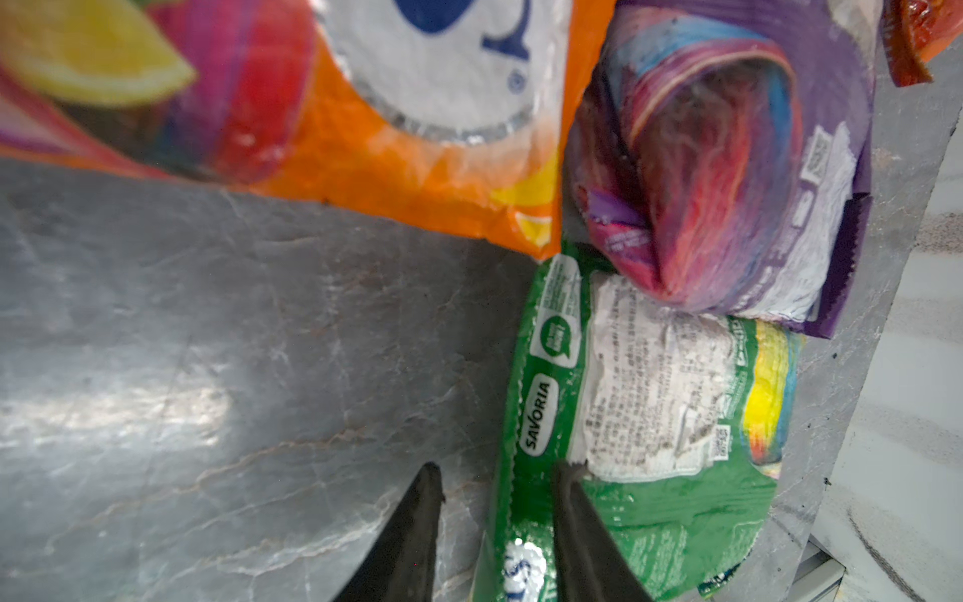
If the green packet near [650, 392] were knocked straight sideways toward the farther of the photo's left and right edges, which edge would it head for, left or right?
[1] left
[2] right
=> 1
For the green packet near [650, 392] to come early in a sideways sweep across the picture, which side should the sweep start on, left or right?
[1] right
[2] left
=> 1
